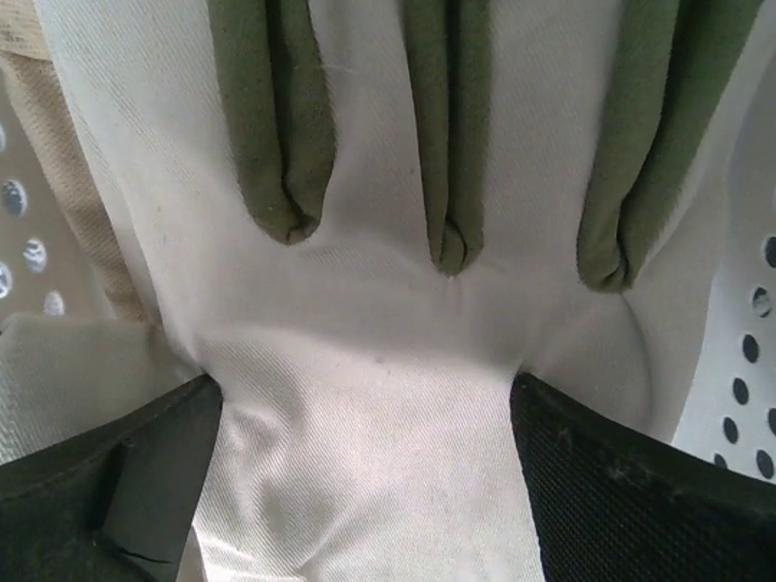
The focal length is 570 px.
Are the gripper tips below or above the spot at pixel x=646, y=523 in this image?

Above

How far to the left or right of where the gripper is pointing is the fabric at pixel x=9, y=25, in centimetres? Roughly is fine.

Left by 7 cm

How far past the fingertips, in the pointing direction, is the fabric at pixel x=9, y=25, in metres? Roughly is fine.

~0.04 m

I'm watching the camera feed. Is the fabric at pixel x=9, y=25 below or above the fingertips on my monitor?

Above

